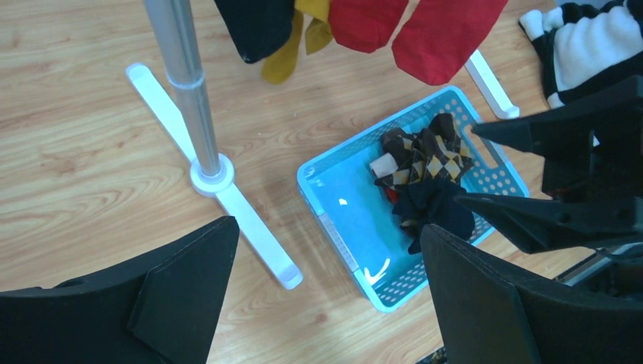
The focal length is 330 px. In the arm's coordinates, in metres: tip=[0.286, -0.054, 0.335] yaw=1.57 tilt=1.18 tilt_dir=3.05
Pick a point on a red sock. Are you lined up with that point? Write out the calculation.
Red sock: at (362, 19)
Where the gripper would land if lowered straight down: (277, 263)
Error right in the image: about 0.056 m
Error up in the image: about 0.229 m
Image right, in the arm's axes = (cos(yaw), sin(yaw)) = (cos(1.57), sin(1.57)) = (0.001, 1.000)
Image up, in the arm's axes = (-sin(yaw), cos(yaw)) = (-1.000, 0.001)
Move = error right * image right + error up * image up = 0.056 * (0.001, 1.000) + 0.229 * (-1.000, 0.001) = (-0.229, 0.056) m
New position = tip + move = (0.286, -0.054) + (-0.229, 0.056) = (0.057, 0.002) m
Length of the move = sqrt((-0.229)^2 + 0.056^2) = 0.236 m
Lined up (within 0.02 m)? 0.236 >= 0.02, so no
